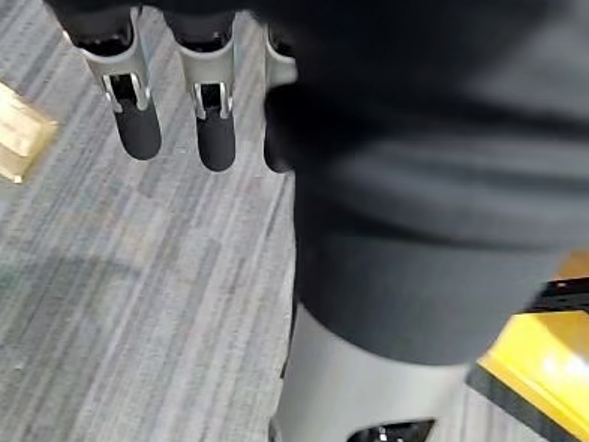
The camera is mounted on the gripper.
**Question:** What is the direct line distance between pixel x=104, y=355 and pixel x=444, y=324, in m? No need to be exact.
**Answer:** 0.67 m

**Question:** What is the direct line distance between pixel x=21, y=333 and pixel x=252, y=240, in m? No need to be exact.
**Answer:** 0.40 m

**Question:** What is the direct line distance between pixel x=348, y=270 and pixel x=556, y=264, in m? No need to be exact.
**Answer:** 0.04 m

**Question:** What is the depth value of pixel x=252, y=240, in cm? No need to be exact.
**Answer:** 83 cm

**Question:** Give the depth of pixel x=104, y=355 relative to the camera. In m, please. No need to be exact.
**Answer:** 0.63 m

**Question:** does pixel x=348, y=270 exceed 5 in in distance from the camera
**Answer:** Nope

